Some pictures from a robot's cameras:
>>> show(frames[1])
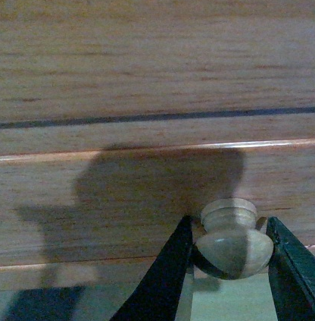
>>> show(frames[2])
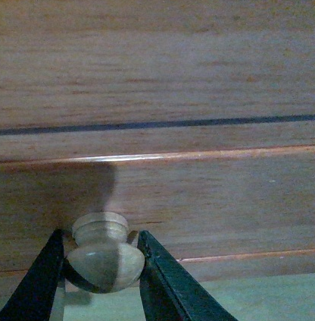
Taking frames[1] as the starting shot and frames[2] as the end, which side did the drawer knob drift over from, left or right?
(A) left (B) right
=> (B) right
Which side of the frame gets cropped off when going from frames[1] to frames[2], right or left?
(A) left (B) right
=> (A) left
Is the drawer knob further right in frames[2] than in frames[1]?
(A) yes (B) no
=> (B) no
